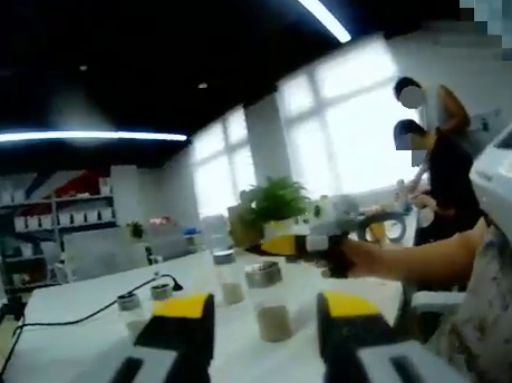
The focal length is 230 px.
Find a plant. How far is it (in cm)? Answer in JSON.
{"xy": [277, 200], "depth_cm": 116.4}
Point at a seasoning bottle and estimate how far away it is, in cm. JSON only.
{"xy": [264, 278], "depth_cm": 28.8}
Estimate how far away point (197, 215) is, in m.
4.577
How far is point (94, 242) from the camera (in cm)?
123.3
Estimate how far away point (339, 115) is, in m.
2.580
